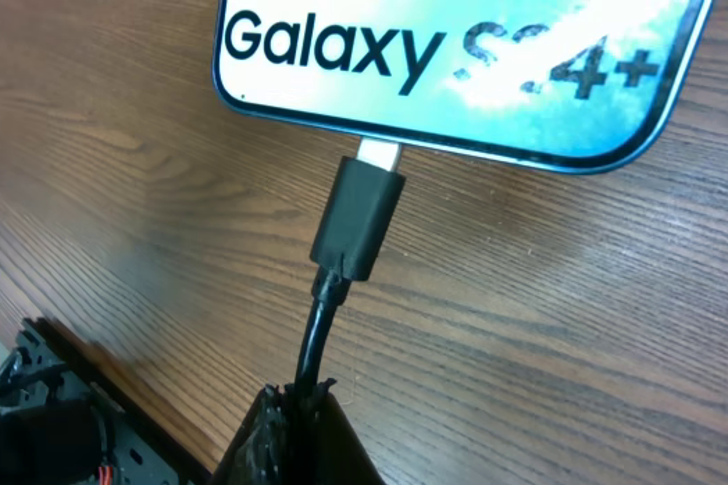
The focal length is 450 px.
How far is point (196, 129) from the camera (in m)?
0.376
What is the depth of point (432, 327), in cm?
26.4
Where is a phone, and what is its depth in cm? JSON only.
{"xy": [530, 84], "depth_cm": 6.3}
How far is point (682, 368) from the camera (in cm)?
20.6
